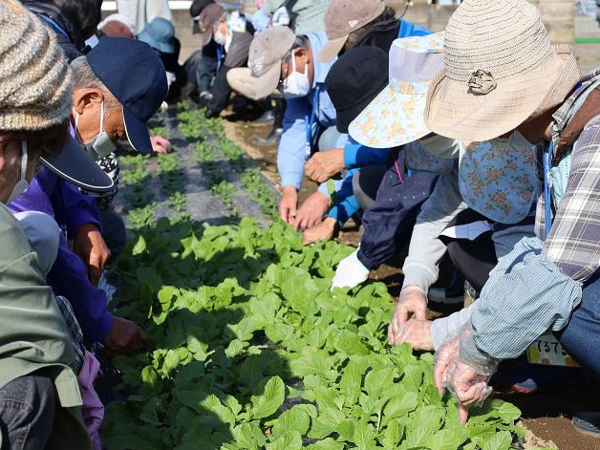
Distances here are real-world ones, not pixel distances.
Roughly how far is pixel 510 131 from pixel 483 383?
65cm

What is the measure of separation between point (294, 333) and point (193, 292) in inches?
20.4

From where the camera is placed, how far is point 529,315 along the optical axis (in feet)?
7.05

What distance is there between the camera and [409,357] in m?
2.81

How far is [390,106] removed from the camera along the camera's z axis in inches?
119

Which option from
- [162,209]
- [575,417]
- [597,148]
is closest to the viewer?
[597,148]

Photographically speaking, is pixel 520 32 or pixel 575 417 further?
pixel 575 417

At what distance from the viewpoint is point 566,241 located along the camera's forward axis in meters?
2.16

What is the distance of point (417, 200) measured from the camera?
343 centimetres

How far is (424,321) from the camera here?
2874mm

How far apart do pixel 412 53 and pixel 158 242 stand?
5.27 feet

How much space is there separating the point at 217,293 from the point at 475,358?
1.42m

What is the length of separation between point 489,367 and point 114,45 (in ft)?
5.33

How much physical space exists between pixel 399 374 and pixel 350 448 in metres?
0.44

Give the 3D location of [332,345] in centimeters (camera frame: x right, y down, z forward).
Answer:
(11, 40, 300)

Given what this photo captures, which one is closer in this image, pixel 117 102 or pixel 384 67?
pixel 117 102

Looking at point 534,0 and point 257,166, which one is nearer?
point 257,166

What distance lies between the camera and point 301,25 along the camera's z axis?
7379 millimetres

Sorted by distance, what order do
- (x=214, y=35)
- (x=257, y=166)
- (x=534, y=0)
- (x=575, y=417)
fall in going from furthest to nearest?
1. (x=534, y=0)
2. (x=214, y=35)
3. (x=257, y=166)
4. (x=575, y=417)

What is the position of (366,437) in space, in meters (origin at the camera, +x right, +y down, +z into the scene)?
(0.18, 0.56, 2.37)

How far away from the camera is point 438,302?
11.6ft

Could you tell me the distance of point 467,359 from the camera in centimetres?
224

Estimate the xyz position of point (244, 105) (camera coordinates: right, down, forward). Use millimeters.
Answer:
(-562, -1205, 9267)
